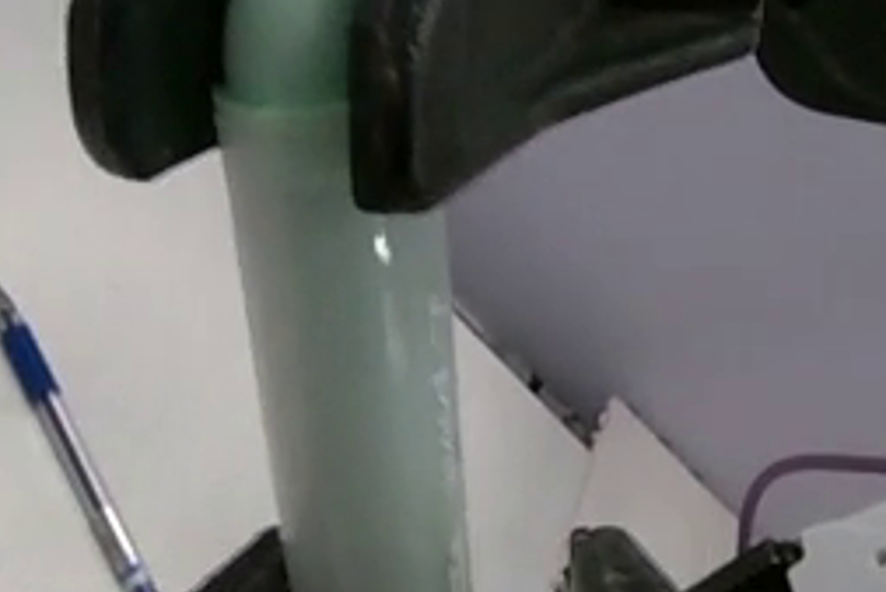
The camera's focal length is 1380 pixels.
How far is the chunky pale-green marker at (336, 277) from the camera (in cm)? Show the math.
True size ≈ 1.6 cm
Opposite edges: (247, 291), (447, 260)
Size in pixels = √((447 - 247)² + (291 - 260)²) = 202 px
Depth = focal length × true size / size in pixels = 1380 × 1.6 / 202 = 10.9 cm
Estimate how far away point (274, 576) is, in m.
0.127
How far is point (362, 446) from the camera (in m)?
0.114
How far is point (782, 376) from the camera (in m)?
0.797
